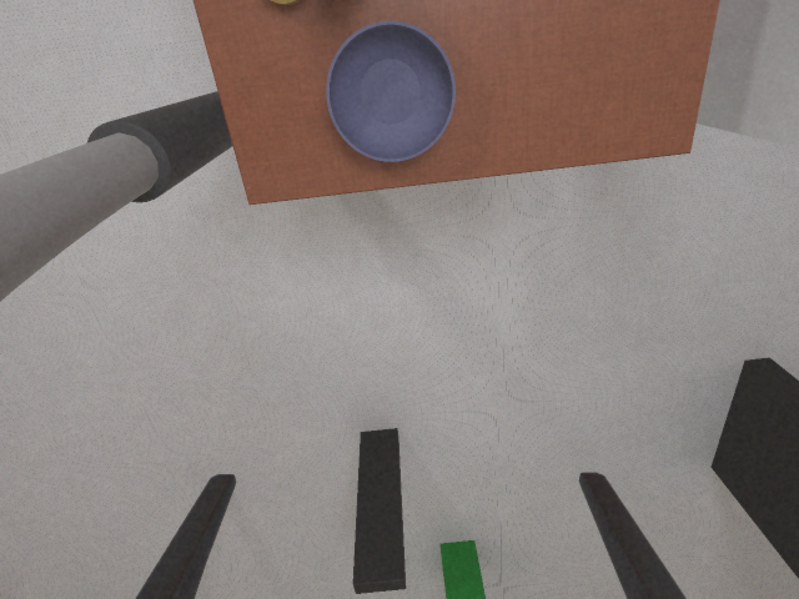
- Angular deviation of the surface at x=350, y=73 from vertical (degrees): 55
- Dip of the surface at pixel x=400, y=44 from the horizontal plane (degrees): 36
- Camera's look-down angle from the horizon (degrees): 61
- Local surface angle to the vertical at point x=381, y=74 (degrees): 90
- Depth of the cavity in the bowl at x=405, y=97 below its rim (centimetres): 4.0
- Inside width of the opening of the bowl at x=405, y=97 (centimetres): 12.5
